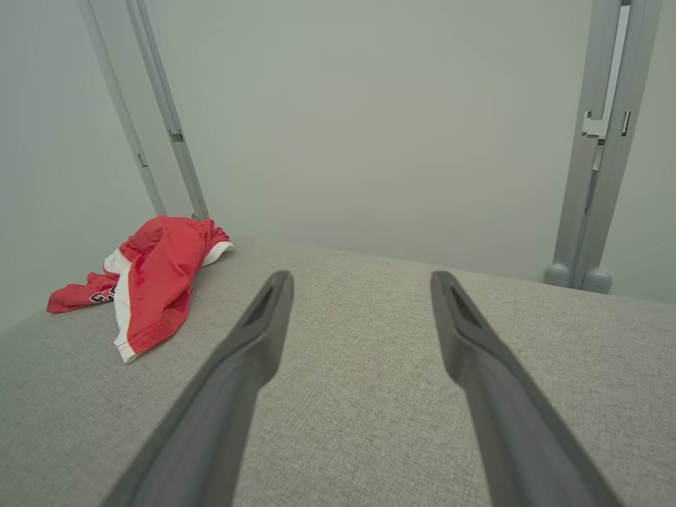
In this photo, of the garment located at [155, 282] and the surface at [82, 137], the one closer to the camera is the garment located at [155, 282].
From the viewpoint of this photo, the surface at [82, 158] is 0.807 metres away.
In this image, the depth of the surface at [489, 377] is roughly 0.071 metres.
